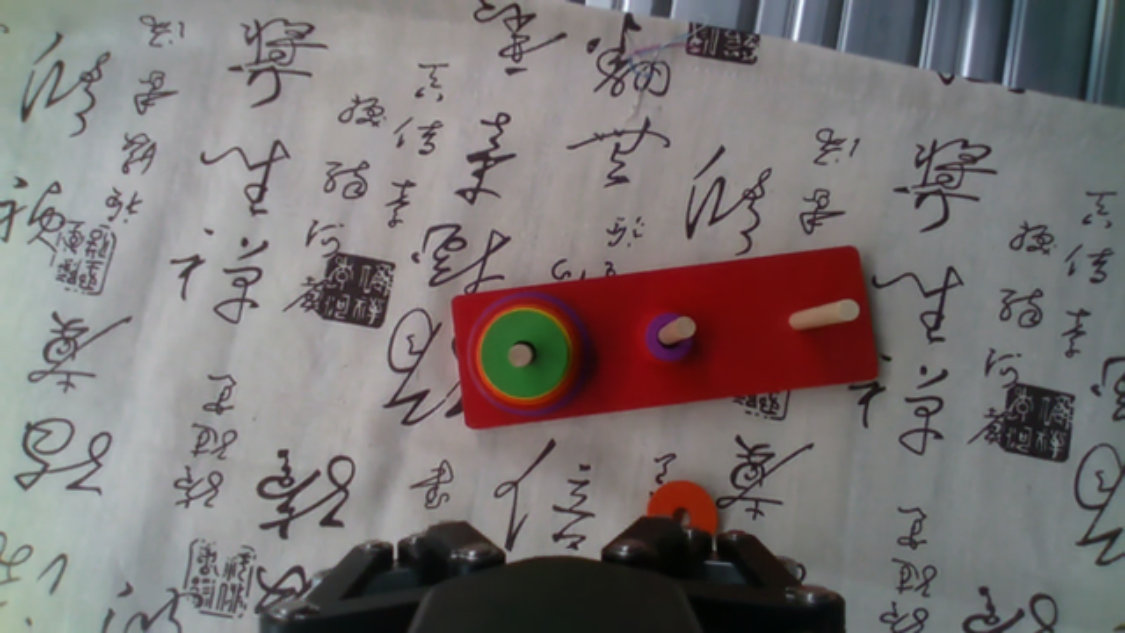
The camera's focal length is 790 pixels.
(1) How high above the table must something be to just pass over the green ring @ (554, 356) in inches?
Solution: 1.6 in
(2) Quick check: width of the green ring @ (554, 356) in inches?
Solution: 1.4 in
